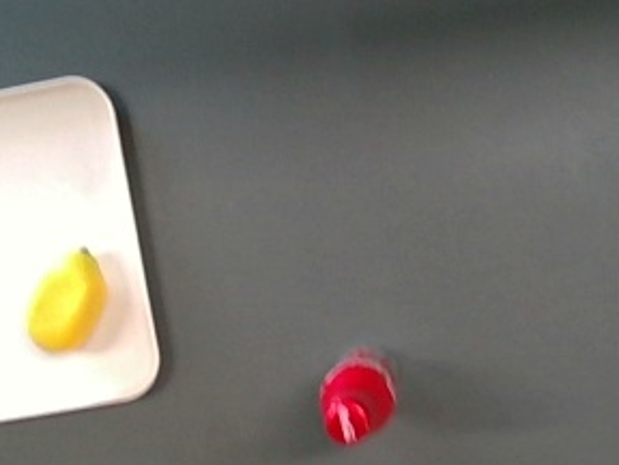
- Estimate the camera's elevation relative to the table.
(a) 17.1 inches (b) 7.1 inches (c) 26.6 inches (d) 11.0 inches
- c
